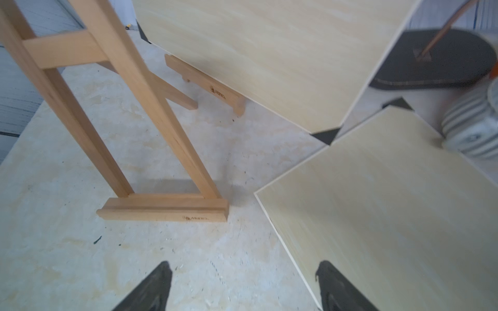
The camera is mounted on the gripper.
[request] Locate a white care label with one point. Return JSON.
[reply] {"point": null}
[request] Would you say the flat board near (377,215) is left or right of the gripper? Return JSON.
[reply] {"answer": "right"}
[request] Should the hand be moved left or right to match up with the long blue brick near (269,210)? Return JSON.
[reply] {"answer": null}
